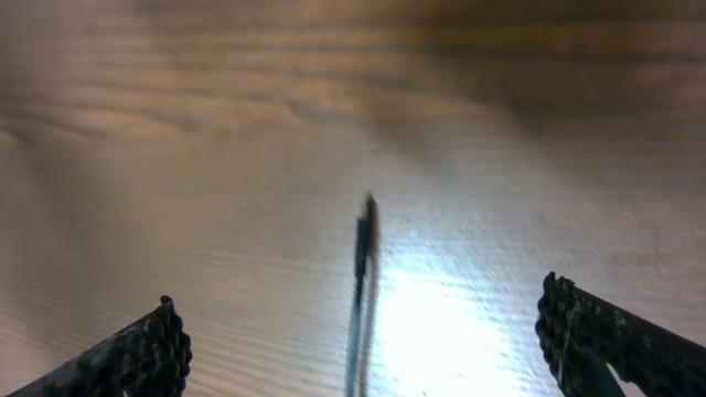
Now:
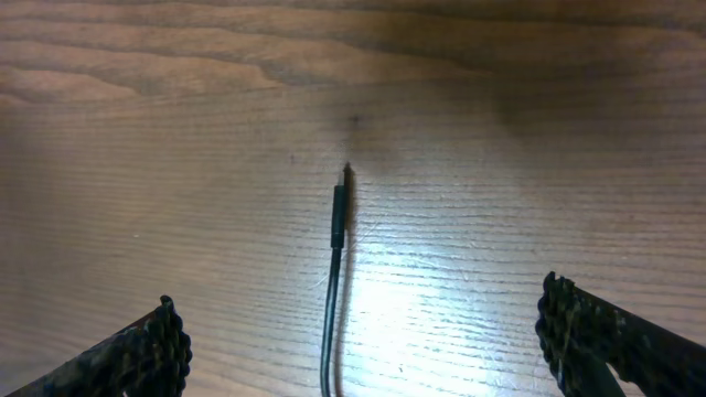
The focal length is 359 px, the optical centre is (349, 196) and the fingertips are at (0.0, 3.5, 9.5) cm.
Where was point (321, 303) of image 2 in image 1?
[347, 326]
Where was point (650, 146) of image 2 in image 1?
[673, 181]
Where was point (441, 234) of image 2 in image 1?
[462, 263]
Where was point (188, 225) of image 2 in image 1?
[223, 249]
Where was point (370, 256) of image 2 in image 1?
[393, 282]
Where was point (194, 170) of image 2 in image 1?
[229, 199]
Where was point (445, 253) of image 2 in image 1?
[465, 281]
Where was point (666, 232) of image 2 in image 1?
[694, 267]
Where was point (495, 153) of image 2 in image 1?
[514, 187]
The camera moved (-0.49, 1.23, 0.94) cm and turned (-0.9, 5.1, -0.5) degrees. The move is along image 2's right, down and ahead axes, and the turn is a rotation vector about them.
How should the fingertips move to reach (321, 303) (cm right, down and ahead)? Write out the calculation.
In image 1: (347, 326)
Lens distortion: small
Without the rotation = (347, 326) rotated by (0.9, -5.1, 0.5) degrees = (314, 320)
Disparity in y = 320 − 303 = 17 px
Pixels from centre = 320 − 196 = 124 px
Depth = (focal length × move down − pixels from centre × move ahead) ÷ disparity = (359 × 1.23 − 124 × 0.94) ÷ 17 = (441.57 − 116.56) ÷ 17 = 325.01 ÷ 17 = 19.1 cm
Right of the camera = (x − centre x) × depth ÷ focal length = (321 − 349) × 19.1 ÷ 359 = -1.5 cm
Down from the camera = (y − centre y) × depth ÷ focal length = (303 − 196) × 19.1 ÷ 359 = 5.7 cm
From the fingertips = (right, down, depth) − fingertips = (-1.5, 5.7, 19.1) − (0.0, 3.5, 9.5) = (-1.5, 2.2, 9.6) cm
If I closed now, would that point be between the fingertips? no
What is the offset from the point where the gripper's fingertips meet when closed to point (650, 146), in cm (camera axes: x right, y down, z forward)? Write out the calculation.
In image 1: (673, 181)
Lens distortion: small
Without the rotation = (673, 181) rotated by (0.9, -5.1, 0.5) degrees = (620, 179)
Disparity in y = 179 − 146 = 33 px
Pixels from centre = 179 − 196 = -17 px
Depth = (focal length × move down − pixels from centre × move ahead) ÷ disparity = (359 × 1.23 − (-17) × 0.94) ÷ 33 = (441.57 − (-15.98)) ÷ 33 = 457.55 ÷ 33 = 13.9 cm
Right of the camera ≈ 11.8 cm
Down from the camera ≈ -2.0 cm
From the fingertips = (right, down, depth) − fingertips = (11.8, -2.0, 13.9) − (0.0, 3.5, 9.5) = (11.8, -5.5, 4.4) cm
If I closed now, would that point be between the fingertips? no
